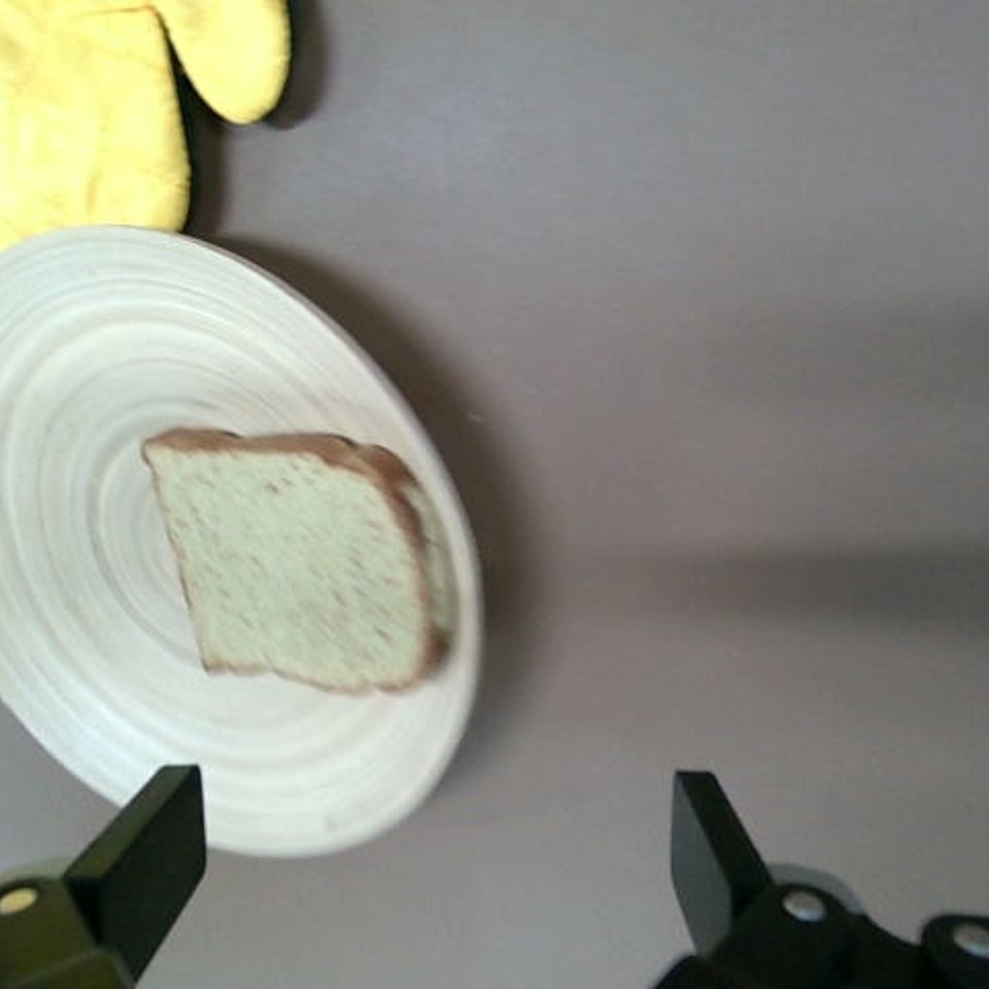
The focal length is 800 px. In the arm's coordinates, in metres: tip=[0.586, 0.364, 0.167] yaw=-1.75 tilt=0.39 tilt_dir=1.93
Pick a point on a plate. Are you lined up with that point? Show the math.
Plate: at (95, 338)
Where the gripper would land: (609, 522)
Offset right in the image ≈ -0.219 m
Offset up in the image ≈ 0.069 m
Image right, in the arm's axes = (cos(yaw), sin(yaw)) = (cos(-1.75), sin(-1.75)) = (-0.178, -0.984)
Image up, in the arm's axes = (-sin(yaw), cos(yaw)) = (0.984, -0.178)
Move = offset right × image right + offset up × image up = -0.219 × (-0.178, -0.984) + 0.069 × (0.984, -0.178) = (0.107, 0.203) m
Target = tip + move = (0.586, 0.364) + (0.107, 0.203) = (0.693, 0.567) m
Distance to move = √(0.107² + 0.203²) = 0.229 m
Lined up (within 0.02 m)? 0.229 ≥ 0.02, so no
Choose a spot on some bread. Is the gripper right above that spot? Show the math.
Bread: at (308, 536)
Where the gripper would land: (609, 522)
Offset right in the image ≈ -0.109 m
Offset up in the image ≈ -0.003 m
Image right, in the arm's axes = (cos(yaw), sin(yaw)) = (cos(-1.75), sin(-1.75)) = (-0.178, -0.984)
Image up, in the arm's axes = (-sin(yaw), cos(yaw)) = (0.984, -0.178)
Move = offset right × image right + offset up × image up = -0.109 × (-0.178, -0.984) + (-0.003) × (0.984, -0.178) = (0.016, 0.108) m
Target = tip + move = (0.586, 0.364) + (0.016, 0.108) = (0.602, 0.472) m
Distance to move = √(0.016² + 0.108²) = 0.109 m
Lined up (within 0.02 m)? 0.109 ≥ 0.02, so no
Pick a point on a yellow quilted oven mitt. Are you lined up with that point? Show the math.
Yellow quilted oven mitt: at (42, 112)
Where the gripper would land: (609, 522)
Offset right in the image ≈ -0.220 m
Offset up in the image ≈ 0.157 m
Image right, in the arm's axes = (cos(yaw), sin(yaw)) = (cos(-1.75), sin(-1.75)) = (-0.178, -0.984)
Image up, in the arm's axes = (-sin(yaw), cos(yaw)) = (0.984, -0.178)
Move = offset right × image right + offset up × image up = -0.220 × (-0.178, -0.984) + 0.157 × (0.984, -0.178) = (0.194, 0.189) m
Target = tip + move = (0.586, 0.364) + (0.194, 0.189) = (0.780, 0.553) m
Distance to move = √(0.194² + 0.189²) = 0.271 m
Lined up (within 0.02 m)? 0.271 ≥ 0.02, so no
